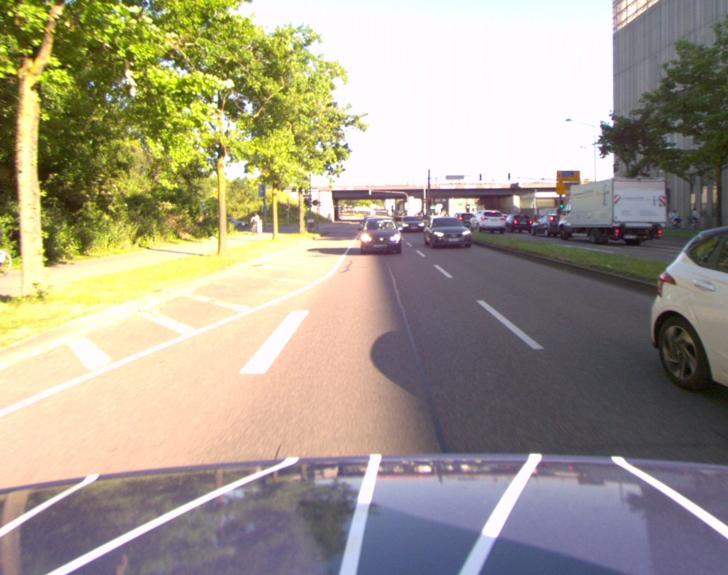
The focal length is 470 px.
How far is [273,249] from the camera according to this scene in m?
22.3

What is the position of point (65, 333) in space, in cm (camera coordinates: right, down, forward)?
(-420, 60, 694)

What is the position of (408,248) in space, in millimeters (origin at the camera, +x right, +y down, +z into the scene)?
(2136, -1893, 22004)

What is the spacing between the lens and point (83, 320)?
778cm

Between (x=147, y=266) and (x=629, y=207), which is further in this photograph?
(x=629, y=207)

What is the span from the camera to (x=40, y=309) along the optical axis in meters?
8.07

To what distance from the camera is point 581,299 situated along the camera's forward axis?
8.73 metres

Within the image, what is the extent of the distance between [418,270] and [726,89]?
2527 cm

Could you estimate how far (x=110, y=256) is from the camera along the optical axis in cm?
1850

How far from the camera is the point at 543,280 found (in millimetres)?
11134

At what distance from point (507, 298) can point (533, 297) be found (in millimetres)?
550

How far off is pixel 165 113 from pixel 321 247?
15.8m

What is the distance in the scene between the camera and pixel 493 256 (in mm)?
16786

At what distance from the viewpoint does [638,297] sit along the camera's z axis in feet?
14.9

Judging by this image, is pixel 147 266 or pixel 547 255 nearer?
pixel 547 255

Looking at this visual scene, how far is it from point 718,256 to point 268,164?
1972 centimetres

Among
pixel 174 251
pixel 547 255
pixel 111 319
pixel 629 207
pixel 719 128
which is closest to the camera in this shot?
pixel 111 319

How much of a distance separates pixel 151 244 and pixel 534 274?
18.7 meters

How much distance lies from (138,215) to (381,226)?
1478 centimetres

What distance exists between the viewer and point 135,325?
798cm

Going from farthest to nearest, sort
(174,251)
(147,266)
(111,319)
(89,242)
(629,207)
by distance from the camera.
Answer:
(174,251) > (629,207) > (89,242) > (147,266) > (111,319)

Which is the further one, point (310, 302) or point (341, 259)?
point (341, 259)

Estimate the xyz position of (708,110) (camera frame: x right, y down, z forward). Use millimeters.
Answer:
(20948, -10717, 26820)
